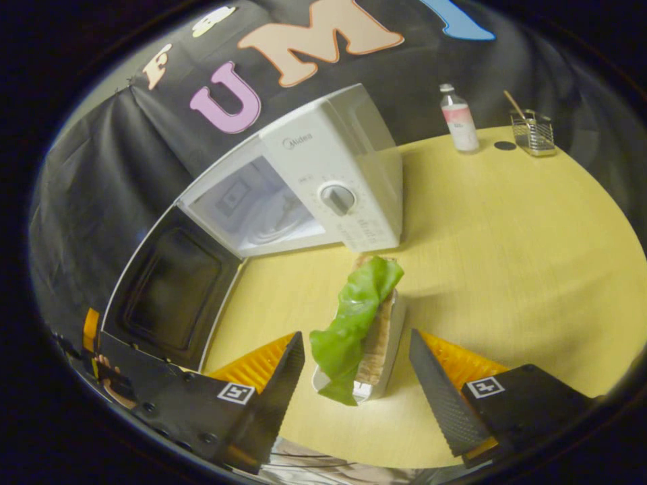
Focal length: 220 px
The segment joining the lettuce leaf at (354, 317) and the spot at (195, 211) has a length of forty-five centimetres.
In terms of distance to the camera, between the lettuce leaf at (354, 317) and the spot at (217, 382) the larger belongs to the lettuce leaf at (354, 317).
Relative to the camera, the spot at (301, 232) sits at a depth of forty-two centimetres.
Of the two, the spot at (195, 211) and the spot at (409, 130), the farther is the spot at (409, 130).
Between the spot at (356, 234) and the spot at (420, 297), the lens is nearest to the spot at (420, 297).
